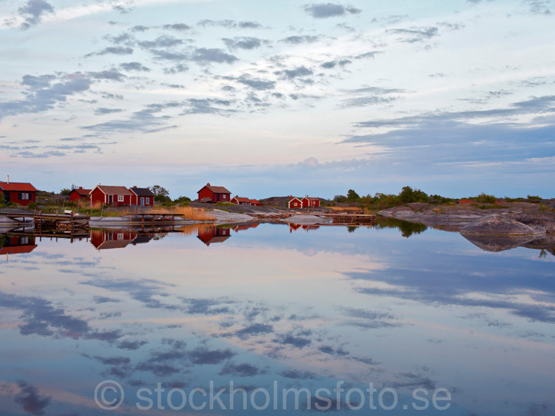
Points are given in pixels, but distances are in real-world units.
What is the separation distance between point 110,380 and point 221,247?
22.3 metres

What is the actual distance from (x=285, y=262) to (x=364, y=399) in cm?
1611

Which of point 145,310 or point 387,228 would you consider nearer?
point 145,310

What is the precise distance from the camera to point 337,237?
41.3m

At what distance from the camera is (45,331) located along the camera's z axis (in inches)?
432

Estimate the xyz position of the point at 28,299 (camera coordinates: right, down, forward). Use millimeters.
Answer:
(-8294, 3051, 14407)

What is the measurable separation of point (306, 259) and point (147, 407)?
59.9 feet

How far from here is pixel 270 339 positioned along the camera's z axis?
34.2 ft

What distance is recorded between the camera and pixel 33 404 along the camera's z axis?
286 inches

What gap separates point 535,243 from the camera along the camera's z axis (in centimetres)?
3397

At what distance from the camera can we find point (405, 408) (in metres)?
7.28

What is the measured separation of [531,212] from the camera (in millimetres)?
53479

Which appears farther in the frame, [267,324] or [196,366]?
[267,324]

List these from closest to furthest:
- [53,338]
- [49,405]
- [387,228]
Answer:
[49,405] < [53,338] < [387,228]

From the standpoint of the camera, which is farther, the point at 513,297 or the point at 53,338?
the point at 513,297

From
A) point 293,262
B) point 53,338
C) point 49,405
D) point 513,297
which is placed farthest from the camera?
point 293,262

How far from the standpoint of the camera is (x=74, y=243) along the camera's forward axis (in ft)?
105

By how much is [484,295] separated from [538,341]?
5.23 metres

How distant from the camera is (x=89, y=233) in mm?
40587

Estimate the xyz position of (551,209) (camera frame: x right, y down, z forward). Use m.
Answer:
(32.67, 0.15, 52.18)

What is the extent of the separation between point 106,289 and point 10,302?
10.5 ft

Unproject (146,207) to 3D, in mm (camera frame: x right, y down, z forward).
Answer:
(-21979, -91, 72611)

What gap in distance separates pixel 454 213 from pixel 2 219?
213 ft
